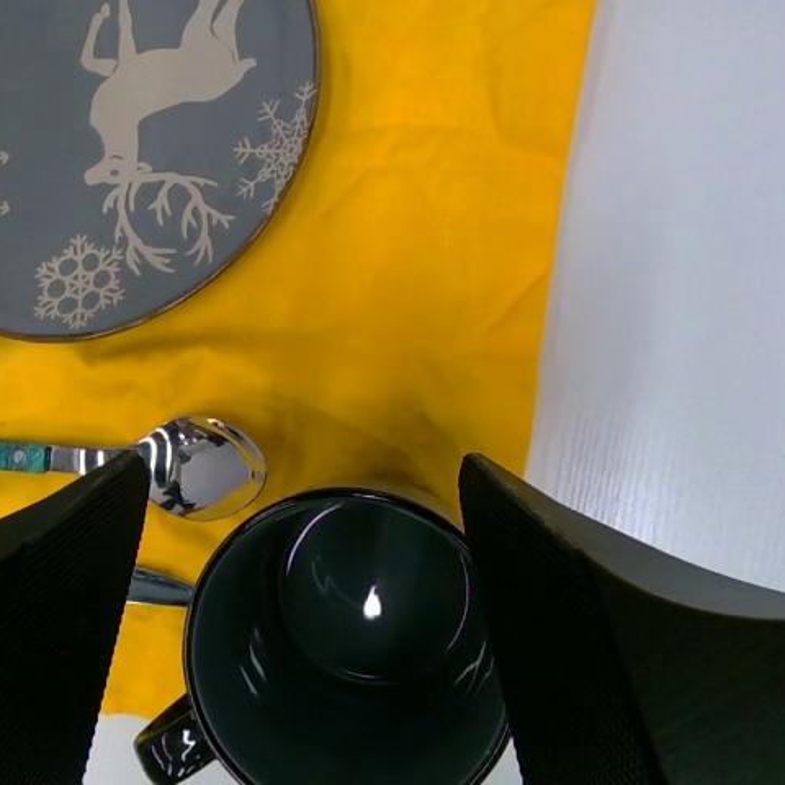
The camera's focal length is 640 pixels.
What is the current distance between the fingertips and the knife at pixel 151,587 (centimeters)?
14.3 cm
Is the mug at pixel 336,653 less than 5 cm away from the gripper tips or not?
no
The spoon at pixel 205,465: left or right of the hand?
left
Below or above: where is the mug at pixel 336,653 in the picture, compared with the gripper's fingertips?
below
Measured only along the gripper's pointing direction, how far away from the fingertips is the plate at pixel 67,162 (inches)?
6.7 in
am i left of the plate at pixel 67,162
no
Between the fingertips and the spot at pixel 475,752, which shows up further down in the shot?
the spot at pixel 475,752
